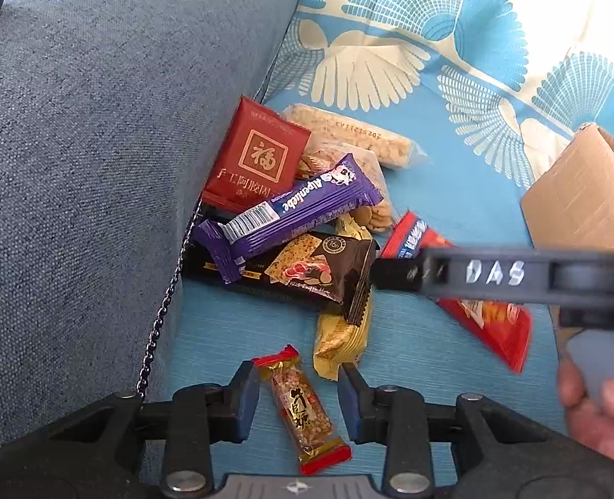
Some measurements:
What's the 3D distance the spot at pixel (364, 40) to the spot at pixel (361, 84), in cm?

7.6 cm.

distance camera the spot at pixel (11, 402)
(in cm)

6.0 cm.

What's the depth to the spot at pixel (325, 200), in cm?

22.7 cm.

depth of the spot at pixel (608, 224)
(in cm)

24.2 cm.

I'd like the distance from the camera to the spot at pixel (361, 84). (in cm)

38.4 cm.

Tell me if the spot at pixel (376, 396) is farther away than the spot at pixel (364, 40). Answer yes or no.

No.

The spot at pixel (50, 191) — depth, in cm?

8.0 cm.

